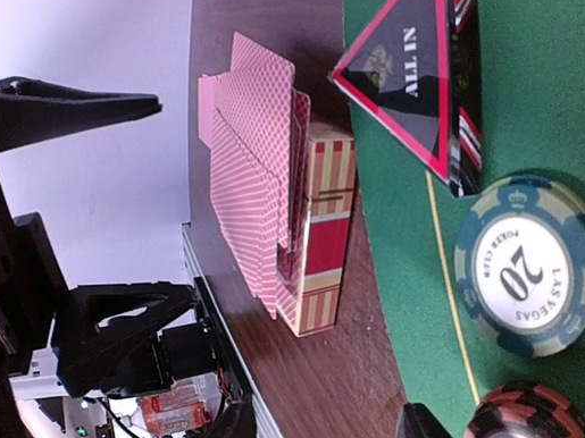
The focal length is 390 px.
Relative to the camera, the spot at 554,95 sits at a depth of 6.5 cm.
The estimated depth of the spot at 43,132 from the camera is 11.0 cm.
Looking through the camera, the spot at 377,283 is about 13.7 cm away.
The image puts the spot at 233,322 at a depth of 37.7 cm.
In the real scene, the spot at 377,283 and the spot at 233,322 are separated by 27.0 cm, point to point.
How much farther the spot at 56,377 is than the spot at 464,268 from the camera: 23.2 cm.
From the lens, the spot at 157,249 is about 60.1 cm away.
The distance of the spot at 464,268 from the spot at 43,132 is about 13.5 cm.
